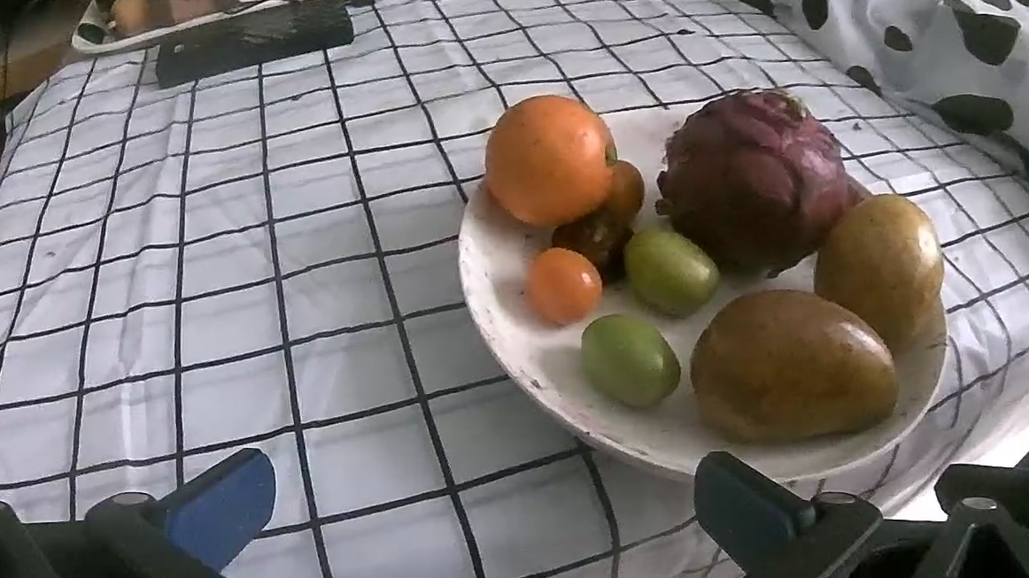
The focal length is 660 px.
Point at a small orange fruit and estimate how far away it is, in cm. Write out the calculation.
Location: (561, 285)
Edge pixels: (528, 270), (596, 304)
Span in pixels = sqrt((596 - 528)^2 + (304 - 270)^2) = 76 px
Actual span: about 2.7 cm
Distance from the camera = focal length * actual span / span in pixels = 660 * 2.7 / 76 = 23.4 cm
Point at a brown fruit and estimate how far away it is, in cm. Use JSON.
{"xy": [783, 365], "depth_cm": 18.9}
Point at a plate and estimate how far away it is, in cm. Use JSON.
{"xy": [488, 265], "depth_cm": 25.0}
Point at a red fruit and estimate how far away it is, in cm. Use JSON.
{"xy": [754, 185], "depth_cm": 22.5}
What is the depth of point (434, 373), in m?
0.24
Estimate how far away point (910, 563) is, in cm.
7.1
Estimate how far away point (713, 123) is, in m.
0.24
